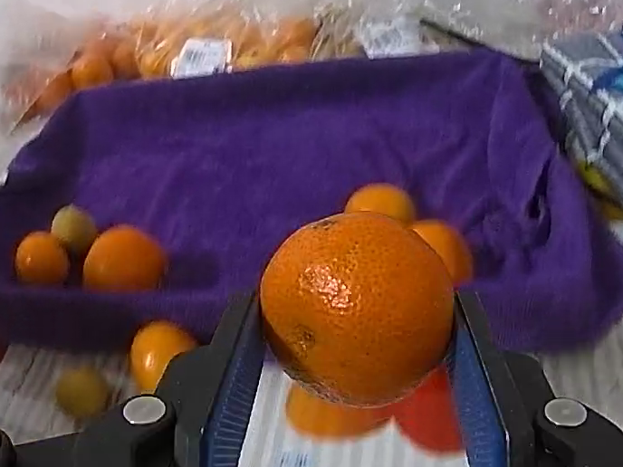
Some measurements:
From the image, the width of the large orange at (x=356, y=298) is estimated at 40 millimeters.
